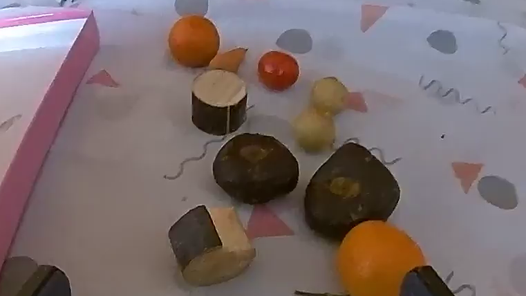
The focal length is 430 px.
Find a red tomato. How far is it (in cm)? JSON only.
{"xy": [277, 70], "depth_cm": 29.4}
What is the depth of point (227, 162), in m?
0.219
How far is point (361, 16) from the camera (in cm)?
35.3
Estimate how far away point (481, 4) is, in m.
0.412
